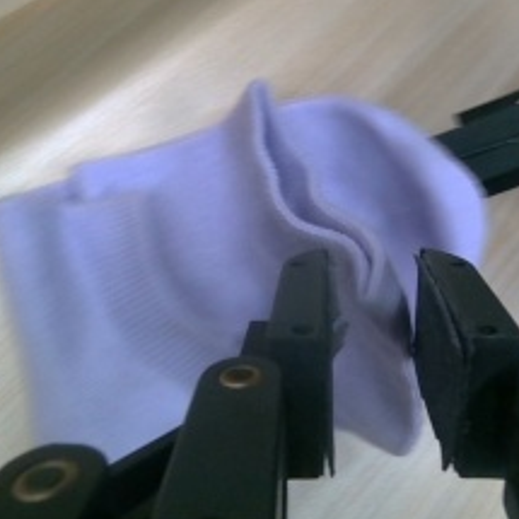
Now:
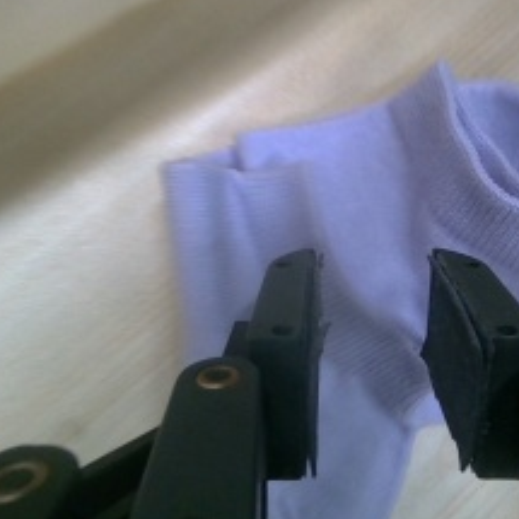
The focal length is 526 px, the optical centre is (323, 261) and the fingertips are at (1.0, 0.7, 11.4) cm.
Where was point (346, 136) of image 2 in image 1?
[185, 160]
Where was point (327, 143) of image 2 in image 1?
[165, 168]
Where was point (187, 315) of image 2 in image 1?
[30, 351]
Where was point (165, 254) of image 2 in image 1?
[0, 292]
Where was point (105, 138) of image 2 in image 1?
out of view
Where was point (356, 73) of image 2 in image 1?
[199, 97]
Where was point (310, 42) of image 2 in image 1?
[150, 69]
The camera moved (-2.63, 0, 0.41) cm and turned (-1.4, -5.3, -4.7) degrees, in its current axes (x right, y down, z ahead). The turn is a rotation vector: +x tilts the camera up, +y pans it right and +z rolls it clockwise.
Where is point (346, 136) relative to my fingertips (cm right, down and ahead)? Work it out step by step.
Same point in image 1: (185, 160)
Lens distortion: small
Without the rotation = (185, 160) rotated by (1.4, 5.3, 4.7) degrees = (244, 140)
Disparity in x = 244 - 346 = -102 px
Pixels from centre = 244 - 323 = -79 px
Depth = (focal length · move right - pixels from centre · move ahead) / disparity = (526 · (-2.63) - (-79) · 0.41) / (-102) = (-1383.38 - (-32.39)) / (-102) = -1350.99 / (-102) = 13.2 cm
Right of the camera = (x - centre x) · depth / focal length = (346 - 323) · 13.2 / 526 = 0.6 cm
Down from the camera = (y - centre y) · depth / focal length = (136 - 261) · 13.2 / 526 = -3.1 cm
From the fingertips = (right, down, depth) - fingertips = (0.6, -3.1, 13.2) - (1.0, 0.7, 11.4) = (-0.4, -3.8, 1.8) cm
Would closing now pinch that exact spot? no
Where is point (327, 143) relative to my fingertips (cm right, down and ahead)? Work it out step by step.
Same point in image 1: (165, 168)
Lens distortion: small
Without the rotation = (165, 168) rotated by (1.4, 5.3, 4.7) degrees = (225, 146)
Disparity in x = 225 - 327 = -102 px
Pixels from centre = 225 - 323 = -98 px
Depth = (focal length · move right - pixels from centre · move ahead) / disparity = (526 · (-2.63) - (-98) · 0.41) / (-102) = (-1383.38 - (-40.18)) / (-102) = -1343.2 / (-102) = 13.2 cm
Right of the camera = (x - centre x) · depth / focal length = (327 - 323) · 13.2 / 526 = 0.1 cm
Down from the camera = (y - centre y) · depth / focal length = (143 - 261) · 13.2 / 526 = -3.0 cm
From the fingertips = (right, down, depth) - fingertips = (0.1, -3.0, 13.2) - (1.0, 0.7, 11.4) = (-0.9, -3.7, 1.8) cm
Would closing now pinch that exact spot? no
